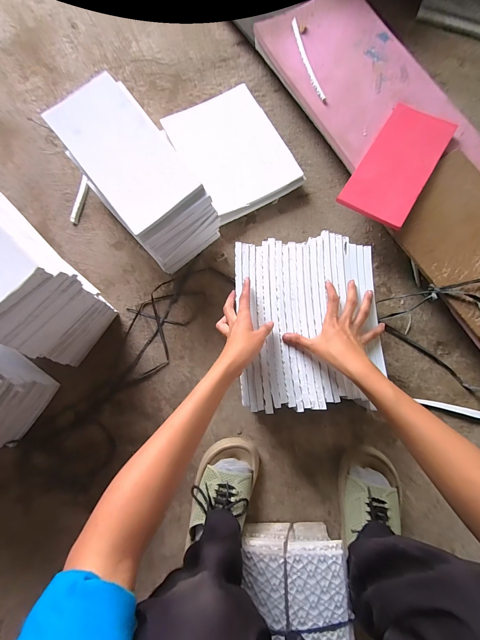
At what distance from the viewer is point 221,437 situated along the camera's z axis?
53.8 centimetres

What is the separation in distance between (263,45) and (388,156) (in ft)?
1.271

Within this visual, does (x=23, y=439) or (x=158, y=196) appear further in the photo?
(x=23, y=439)

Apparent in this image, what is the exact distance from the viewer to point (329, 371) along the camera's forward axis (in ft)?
1.395

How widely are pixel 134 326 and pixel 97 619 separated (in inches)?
18.56

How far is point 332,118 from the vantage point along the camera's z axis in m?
0.598

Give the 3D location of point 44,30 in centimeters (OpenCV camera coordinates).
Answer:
(-50.8, -75.3, 72.2)

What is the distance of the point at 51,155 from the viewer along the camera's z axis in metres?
0.650

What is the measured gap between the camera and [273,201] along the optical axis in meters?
0.624

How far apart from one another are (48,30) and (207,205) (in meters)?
0.743

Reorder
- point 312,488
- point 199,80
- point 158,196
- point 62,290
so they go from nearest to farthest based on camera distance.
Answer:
point 62,290
point 158,196
point 312,488
point 199,80

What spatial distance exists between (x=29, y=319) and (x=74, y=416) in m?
0.248

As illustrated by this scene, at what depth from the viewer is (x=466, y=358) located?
556mm

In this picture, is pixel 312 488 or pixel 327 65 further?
pixel 327 65

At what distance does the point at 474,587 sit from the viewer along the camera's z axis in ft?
0.599

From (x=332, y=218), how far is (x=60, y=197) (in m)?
0.620

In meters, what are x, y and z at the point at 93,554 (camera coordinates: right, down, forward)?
(-0.111, 0.176, 0.209)

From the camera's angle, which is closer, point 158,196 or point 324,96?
point 158,196

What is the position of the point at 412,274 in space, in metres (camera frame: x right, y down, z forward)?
(0.366, -0.096, 0.590)

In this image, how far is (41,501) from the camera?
53.2 cm

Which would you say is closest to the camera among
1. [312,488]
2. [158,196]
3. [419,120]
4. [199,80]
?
[158,196]

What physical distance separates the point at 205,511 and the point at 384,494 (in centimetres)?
29.6

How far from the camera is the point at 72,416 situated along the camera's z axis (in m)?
0.544
